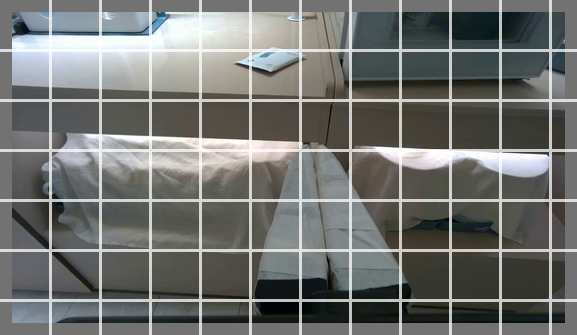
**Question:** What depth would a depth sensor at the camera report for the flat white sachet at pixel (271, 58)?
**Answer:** 60.1 cm

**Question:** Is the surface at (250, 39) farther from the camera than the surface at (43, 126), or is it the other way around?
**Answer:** the surface at (250, 39)

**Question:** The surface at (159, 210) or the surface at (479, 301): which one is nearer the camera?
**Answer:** the surface at (159, 210)

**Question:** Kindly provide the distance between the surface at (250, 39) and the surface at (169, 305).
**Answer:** 100.7 cm

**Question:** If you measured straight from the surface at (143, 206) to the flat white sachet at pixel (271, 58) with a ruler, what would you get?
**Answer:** 58.3 cm

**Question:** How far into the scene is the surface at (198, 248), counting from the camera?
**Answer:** 84.5 cm

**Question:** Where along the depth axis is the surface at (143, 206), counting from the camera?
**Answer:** 84.7 cm

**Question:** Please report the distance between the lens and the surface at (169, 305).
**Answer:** 109.6 cm

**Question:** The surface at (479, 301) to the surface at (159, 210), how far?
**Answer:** 116.2 cm

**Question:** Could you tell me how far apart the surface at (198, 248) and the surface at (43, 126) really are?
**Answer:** 48.1 cm

